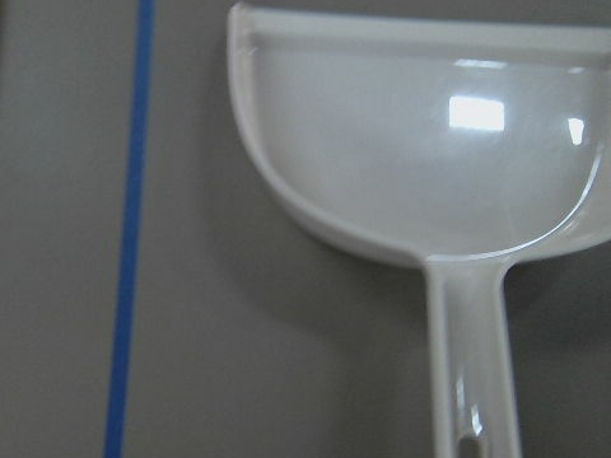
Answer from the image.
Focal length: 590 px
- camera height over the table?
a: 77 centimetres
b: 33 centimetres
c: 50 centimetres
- b
